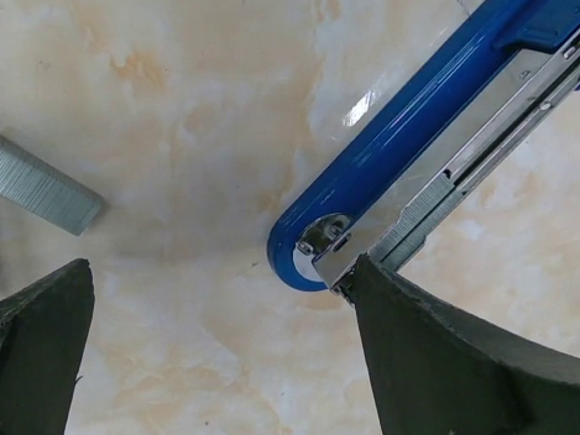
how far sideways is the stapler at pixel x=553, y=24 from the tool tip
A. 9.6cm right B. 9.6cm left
A
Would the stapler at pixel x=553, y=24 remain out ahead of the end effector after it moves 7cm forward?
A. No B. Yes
A
